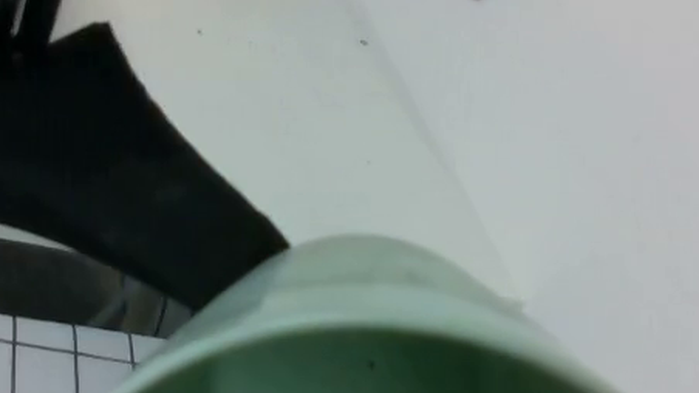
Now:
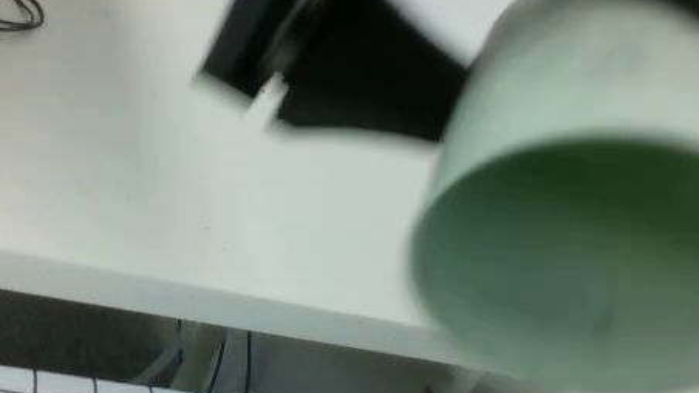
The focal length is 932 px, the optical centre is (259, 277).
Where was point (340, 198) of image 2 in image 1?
[276, 143]
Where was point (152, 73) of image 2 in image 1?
[84, 11]
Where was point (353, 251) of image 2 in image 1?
[286, 195]
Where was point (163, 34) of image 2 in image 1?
out of view
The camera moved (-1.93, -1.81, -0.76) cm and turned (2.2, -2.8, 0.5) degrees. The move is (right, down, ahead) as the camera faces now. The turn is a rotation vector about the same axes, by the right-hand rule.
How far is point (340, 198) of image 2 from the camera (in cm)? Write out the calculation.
Same point in image 1: (276, 143)
Lens distortion: small
Without the rotation = (276, 143) rotated by (-2.2, 2.8, -0.5) degrees = (320, 179)
Disparity in x = 320 - 340 = -20 px
Pixels from centre = 320 - 259 = 61 px
Depth = (focal length * move right - pixels from centre * move ahead) / disparity = (932 * (-1.93) - 61 * (-0.76)) / (-20) = (-1798.76 - (-46.36)) / (-20) = -1752.4 / (-20) = 87.6 cm
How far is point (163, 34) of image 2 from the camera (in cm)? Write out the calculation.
Same point in image 1: out of view, so can't triangulate
Estimated depth ≈ 98.3 cm
